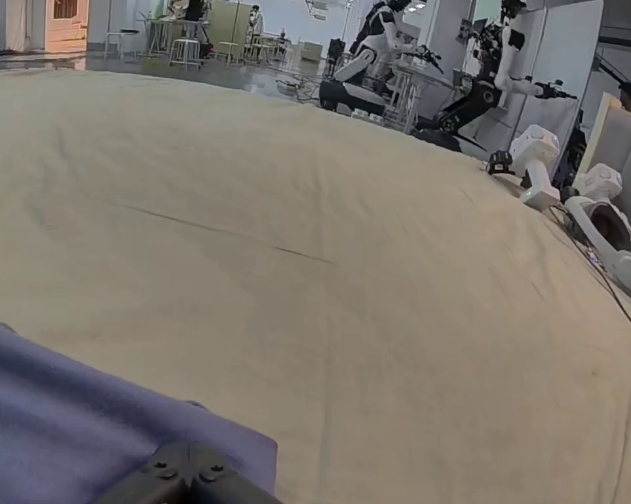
The actual distance between the spot at (139, 222) and the spot at (339, 237) is close to 16.8 centimeters.
The distance from the camera to the spot at (500, 303) is 33.1 centimeters.
The camera sees the spot at (139, 222) at a depth of 25.4 centimeters.
Comparing the spot at (420, 309) with the spot at (83, 245), the nearer to the camera is the spot at (83, 245).
Measured from the camera, the spot at (339, 237) is 33.0 centimeters away.
